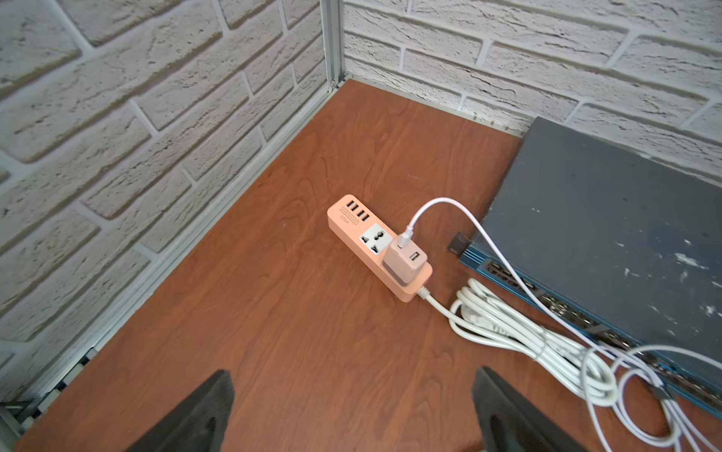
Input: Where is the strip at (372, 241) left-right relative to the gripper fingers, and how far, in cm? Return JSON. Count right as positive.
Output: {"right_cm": 2}
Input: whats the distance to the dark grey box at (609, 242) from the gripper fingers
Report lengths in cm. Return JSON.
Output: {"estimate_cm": 39}
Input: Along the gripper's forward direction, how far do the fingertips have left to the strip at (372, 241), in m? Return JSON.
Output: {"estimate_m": 0.23}
